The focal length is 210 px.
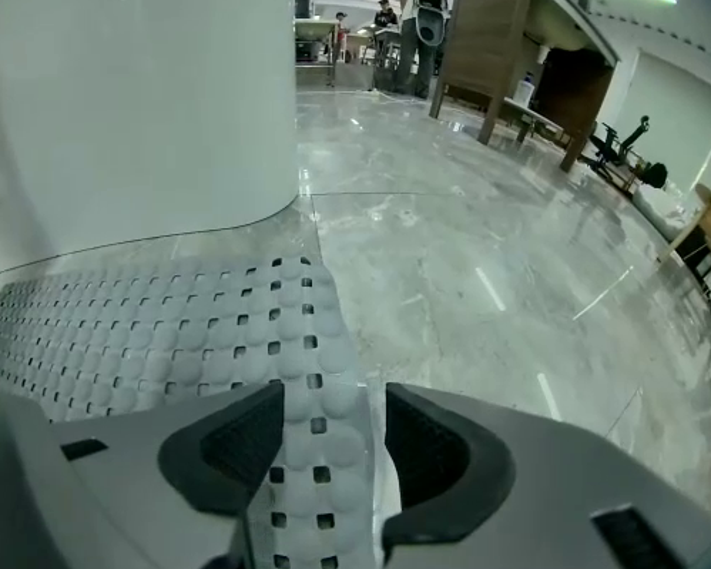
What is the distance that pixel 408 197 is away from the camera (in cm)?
31.8

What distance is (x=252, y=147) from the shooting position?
0.610ft

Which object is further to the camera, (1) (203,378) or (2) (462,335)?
(2) (462,335)

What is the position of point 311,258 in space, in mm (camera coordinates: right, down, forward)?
(-45, -26, 214)

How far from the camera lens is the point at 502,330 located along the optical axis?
18.8 centimetres

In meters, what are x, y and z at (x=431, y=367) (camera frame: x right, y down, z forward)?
(0.059, 0.064, 0.159)

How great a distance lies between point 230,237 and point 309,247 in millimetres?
97

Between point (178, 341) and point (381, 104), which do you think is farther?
point (381, 104)

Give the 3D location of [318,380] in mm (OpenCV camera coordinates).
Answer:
(-25, 66, 140)

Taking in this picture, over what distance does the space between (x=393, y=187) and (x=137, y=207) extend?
368 mm

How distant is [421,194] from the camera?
333 mm

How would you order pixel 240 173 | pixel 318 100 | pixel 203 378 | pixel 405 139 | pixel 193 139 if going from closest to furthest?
pixel 203 378 < pixel 193 139 < pixel 240 173 < pixel 405 139 < pixel 318 100

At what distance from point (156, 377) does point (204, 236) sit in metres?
0.171

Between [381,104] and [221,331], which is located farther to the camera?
[381,104]

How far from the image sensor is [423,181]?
366mm

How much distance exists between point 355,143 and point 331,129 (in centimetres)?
14.9

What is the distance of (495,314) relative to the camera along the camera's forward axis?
0.651 ft

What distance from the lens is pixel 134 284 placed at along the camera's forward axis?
157 millimetres

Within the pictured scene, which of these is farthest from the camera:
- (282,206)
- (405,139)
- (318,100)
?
(318,100)

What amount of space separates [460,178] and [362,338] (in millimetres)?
415

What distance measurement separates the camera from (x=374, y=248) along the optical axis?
0.767 feet

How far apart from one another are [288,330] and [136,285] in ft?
0.594

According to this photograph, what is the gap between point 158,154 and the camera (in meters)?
0.145
